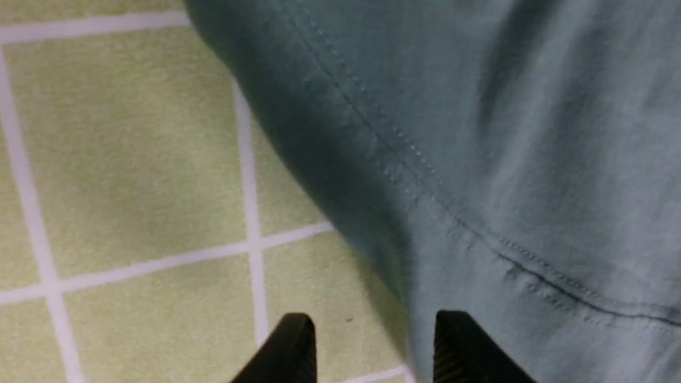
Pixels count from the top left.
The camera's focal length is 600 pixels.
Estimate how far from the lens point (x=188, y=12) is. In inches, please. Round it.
5 inches.

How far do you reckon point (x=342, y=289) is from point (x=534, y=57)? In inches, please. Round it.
3 inches.

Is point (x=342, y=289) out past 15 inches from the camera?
No.

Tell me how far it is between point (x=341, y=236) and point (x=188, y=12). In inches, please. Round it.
3 inches.

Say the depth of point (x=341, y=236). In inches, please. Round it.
6 inches.

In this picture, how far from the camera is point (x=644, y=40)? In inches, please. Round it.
6 inches.

